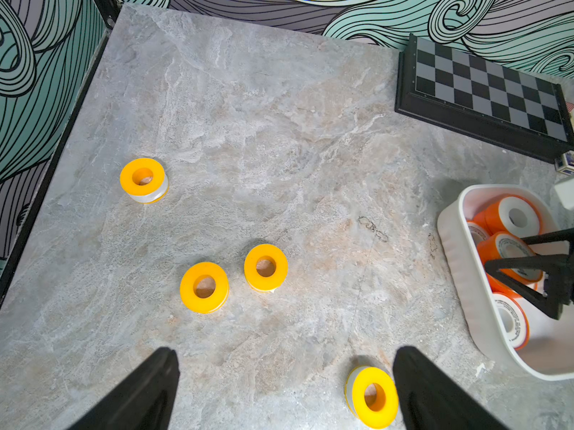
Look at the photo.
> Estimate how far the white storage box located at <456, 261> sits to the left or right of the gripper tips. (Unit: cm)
26.1 cm right, approximately.
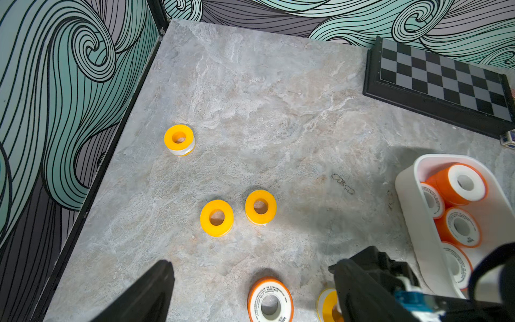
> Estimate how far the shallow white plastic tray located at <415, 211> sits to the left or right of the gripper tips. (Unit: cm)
30.4 cm right, approximately.
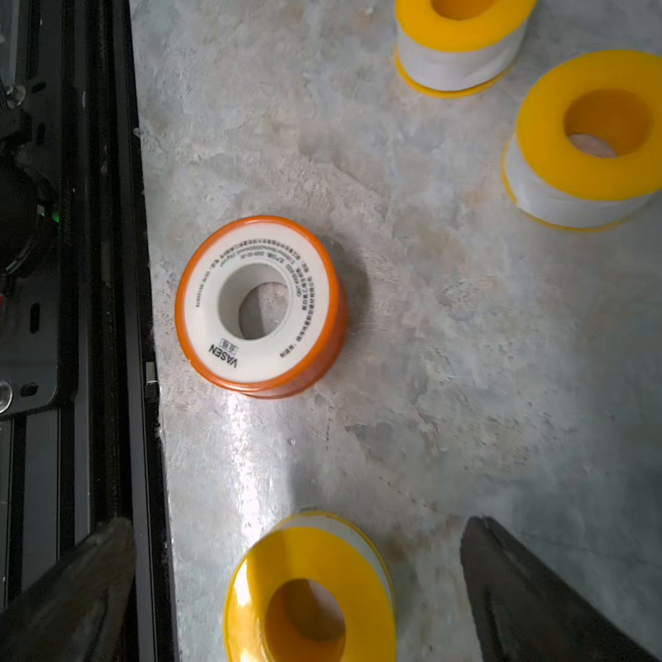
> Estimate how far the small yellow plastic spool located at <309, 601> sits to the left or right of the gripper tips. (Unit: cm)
0.6 cm right, approximately.
